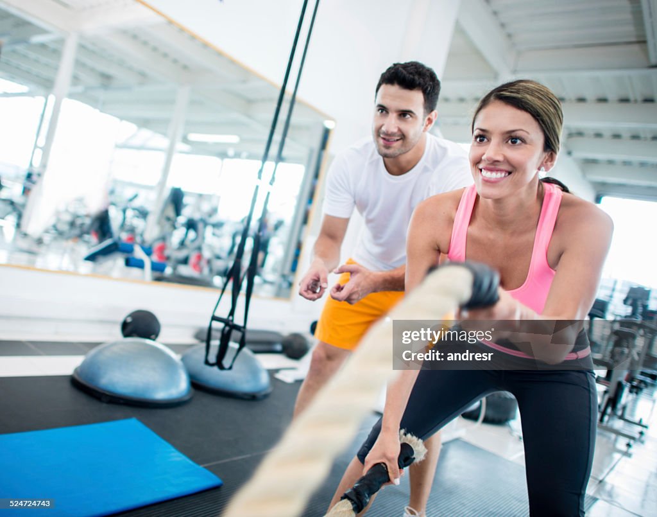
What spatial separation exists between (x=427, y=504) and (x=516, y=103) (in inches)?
75.7

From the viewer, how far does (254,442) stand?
2533 millimetres

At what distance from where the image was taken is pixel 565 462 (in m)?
1.22

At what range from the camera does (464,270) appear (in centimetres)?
44

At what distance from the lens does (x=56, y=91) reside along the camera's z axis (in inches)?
143

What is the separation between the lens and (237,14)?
3.95 metres

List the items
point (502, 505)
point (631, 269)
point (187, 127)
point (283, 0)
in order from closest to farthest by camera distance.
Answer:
point (502, 505)
point (631, 269)
point (283, 0)
point (187, 127)

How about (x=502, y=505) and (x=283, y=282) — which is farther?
(x=283, y=282)

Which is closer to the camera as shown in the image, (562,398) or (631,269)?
(562,398)

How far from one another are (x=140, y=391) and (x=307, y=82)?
334cm

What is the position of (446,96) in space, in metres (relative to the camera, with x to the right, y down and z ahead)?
(2.10, -2.90, 8.45)

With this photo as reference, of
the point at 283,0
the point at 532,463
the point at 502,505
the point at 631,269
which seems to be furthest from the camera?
the point at 283,0

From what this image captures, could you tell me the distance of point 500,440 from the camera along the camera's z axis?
3.73 metres

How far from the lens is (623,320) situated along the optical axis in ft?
5.26

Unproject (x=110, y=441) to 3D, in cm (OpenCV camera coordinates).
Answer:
(-94, 79, 204)

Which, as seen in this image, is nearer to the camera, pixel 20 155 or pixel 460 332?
pixel 460 332

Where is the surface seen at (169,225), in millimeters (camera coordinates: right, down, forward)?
(-1832, -378, 5457)

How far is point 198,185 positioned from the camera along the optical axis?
5.52 metres

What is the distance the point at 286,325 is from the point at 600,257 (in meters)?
4.39

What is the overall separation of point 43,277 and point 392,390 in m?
2.97

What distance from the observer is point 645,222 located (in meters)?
4.04

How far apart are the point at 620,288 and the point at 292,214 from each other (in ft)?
12.7

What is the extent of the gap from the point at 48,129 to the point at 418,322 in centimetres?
378
